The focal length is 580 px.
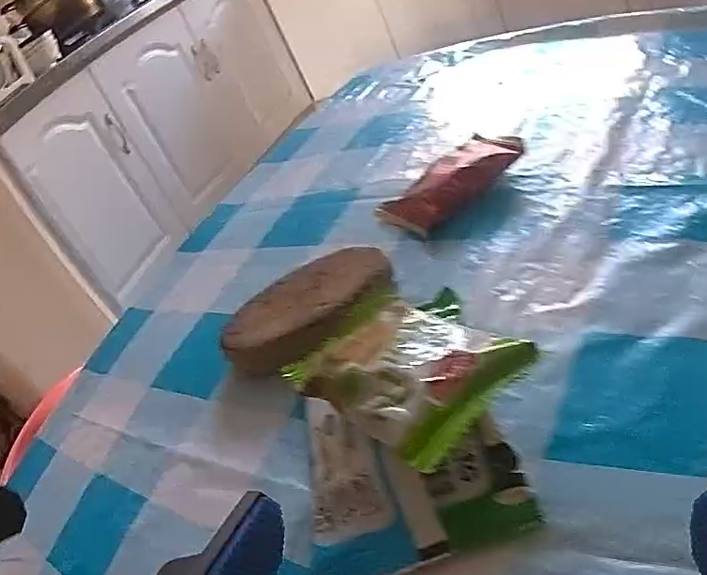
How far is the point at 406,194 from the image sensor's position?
31.9 centimetres

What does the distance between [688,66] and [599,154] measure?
5.40 inches

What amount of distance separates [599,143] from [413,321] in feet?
0.596

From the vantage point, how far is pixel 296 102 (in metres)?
2.168

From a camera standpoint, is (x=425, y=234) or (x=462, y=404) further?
(x=425, y=234)

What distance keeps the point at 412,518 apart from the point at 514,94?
0.325 metres

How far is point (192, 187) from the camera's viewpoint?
5.742 feet

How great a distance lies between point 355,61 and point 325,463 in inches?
80.64

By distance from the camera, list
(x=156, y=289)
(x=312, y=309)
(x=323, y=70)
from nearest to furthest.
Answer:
(x=312, y=309)
(x=156, y=289)
(x=323, y=70)

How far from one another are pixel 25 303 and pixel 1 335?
82mm

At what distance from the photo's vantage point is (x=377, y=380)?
180 mm

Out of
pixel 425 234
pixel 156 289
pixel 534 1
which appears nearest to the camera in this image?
pixel 425 234

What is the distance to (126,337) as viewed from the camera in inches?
14.49

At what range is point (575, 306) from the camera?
0.707 ft

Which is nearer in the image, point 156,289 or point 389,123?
point 156,289

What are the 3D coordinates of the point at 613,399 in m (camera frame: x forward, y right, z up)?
(0.175, 0.086, -0.037)

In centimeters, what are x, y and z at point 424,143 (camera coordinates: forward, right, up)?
(38.6, 4.6, 9.8)

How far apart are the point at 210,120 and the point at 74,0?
637 mm

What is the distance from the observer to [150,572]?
20.9cm

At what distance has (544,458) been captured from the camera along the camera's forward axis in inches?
6.73

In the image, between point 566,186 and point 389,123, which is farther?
point 389,123

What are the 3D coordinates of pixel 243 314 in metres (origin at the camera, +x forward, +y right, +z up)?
(0.285, -0.055, -0.013)

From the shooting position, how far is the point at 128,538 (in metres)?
0.229
